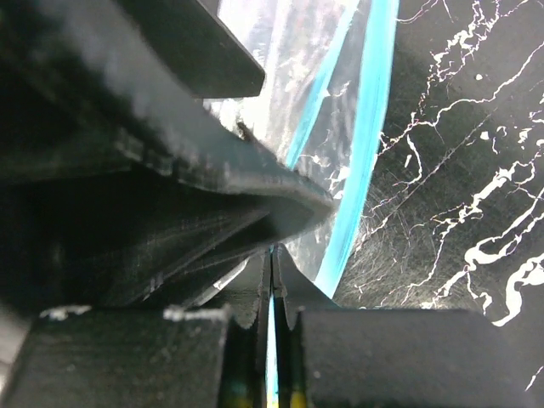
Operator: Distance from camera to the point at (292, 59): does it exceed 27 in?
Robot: No.
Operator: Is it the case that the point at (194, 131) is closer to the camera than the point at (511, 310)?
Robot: Yes.
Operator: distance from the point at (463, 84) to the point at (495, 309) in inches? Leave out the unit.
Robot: 7.5
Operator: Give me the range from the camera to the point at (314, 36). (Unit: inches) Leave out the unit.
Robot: 11.3
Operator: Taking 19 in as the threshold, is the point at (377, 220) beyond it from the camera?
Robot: No.
